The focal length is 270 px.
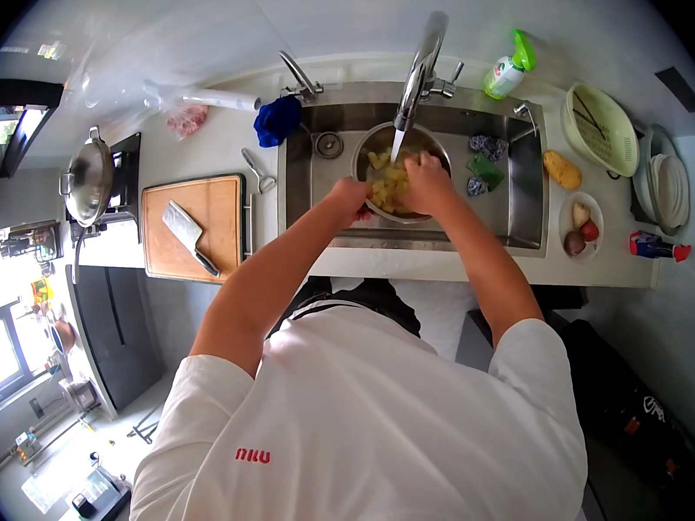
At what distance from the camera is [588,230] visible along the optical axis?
51.0 cm

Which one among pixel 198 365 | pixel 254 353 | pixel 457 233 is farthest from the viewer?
pixel 457 233

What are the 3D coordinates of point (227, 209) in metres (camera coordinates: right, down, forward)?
(-0.329, -0.142, 0.672)

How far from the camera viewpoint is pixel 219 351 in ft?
0.894

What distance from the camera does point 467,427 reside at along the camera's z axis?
18.3 cm

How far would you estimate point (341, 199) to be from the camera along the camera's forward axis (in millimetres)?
437

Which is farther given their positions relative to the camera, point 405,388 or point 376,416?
point 405,388

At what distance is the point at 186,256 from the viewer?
70.4 cm

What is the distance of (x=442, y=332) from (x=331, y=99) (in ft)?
4.174

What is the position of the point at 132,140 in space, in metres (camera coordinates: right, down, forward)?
(-0.793, -0.463, 0.676)

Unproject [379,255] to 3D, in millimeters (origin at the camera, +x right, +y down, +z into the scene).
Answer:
(81, -13, 664)

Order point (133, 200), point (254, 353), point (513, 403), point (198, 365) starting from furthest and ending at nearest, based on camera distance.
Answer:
point (133, 200) → point (254, 353) → point (198, 365) → point (513, 403)

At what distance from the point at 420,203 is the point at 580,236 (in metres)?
0.506

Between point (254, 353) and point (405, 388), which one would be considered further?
point (254, 353)

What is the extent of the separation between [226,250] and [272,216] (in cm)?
16.3

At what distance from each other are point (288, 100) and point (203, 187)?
342mm

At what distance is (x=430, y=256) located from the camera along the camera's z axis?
657 mm

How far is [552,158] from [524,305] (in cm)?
46.3

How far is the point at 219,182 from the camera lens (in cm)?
65.5

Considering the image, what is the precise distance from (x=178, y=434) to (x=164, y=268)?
754mm

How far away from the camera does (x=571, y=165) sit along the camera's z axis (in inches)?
18.75

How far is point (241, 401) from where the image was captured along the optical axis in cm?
21.0
